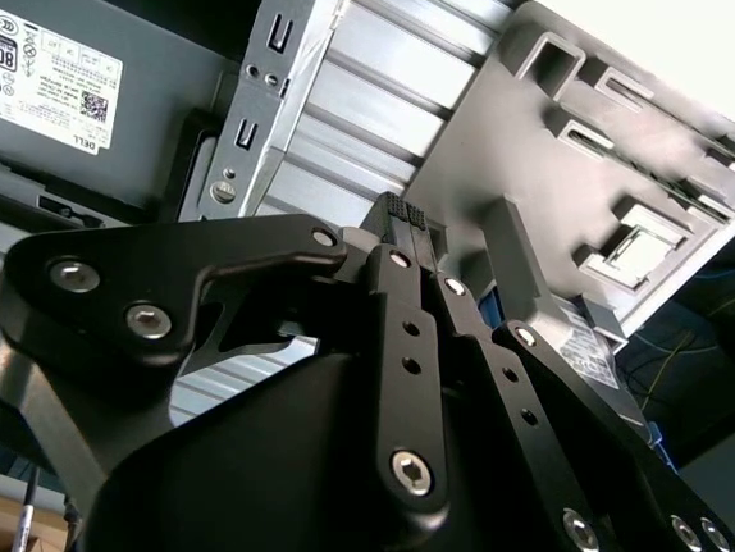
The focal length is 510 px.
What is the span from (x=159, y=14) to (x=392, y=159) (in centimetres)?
20.4

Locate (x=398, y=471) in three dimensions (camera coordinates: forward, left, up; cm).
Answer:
(6.4, -0.4, -2.4)

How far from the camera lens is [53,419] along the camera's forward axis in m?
0.068

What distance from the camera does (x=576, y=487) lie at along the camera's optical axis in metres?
0.075

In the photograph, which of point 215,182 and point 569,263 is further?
point 569,263

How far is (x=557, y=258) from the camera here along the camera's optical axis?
397 mm

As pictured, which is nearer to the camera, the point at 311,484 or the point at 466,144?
the point at 311,484

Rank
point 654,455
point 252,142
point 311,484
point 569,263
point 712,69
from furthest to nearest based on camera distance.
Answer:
point 569,263 → point 712,69 → point 252,142 → point 654,455 → point 311,484

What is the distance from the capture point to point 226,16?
0.220 m

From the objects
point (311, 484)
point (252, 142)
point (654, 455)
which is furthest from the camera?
point (252, 142)

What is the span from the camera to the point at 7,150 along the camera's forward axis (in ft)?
0.676

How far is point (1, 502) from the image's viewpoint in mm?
942

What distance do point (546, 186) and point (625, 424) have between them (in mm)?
290

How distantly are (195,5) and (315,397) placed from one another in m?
0.201

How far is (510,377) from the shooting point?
9.8cm

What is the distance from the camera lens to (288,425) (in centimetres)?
7.1

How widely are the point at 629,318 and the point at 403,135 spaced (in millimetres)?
254

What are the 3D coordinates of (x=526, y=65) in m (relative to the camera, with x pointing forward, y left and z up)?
(0.283, -0.091, 0.119)

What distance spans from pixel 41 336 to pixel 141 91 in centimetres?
15.1

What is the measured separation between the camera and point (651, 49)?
0.314m

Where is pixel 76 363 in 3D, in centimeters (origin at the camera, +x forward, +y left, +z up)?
(6.8, 3.9, -1.2)

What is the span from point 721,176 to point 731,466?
174.9 cm

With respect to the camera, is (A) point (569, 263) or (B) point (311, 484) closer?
(B) point (311, 484)
